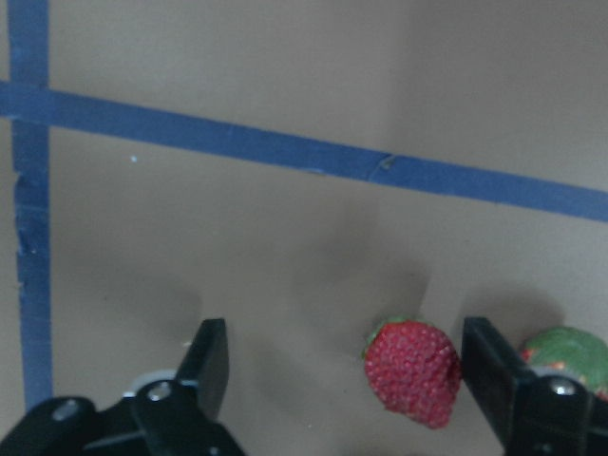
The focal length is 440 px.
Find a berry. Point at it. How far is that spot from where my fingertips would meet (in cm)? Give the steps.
Where the fingertips would meet: pixel (343, 334), depth ~ 15.9 cm
Berry: pixel (412, 363), depth ~ 13.8 cm
Forward = object depth - fingertip depth = 13.8 - 15.9 = -2.1 cm
Right of the fingertips ~ 2.0 cm
Down from the fingertips ~ 0.4 cm
Total distance = sqrt(forward**2 + right**2 + down**2) = sqrt((-2.1)**2 + 2.0**2 + 0.4**2) = 2.9 cm
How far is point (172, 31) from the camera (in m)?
0.12
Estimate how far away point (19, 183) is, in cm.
12.8
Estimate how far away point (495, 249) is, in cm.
14.9
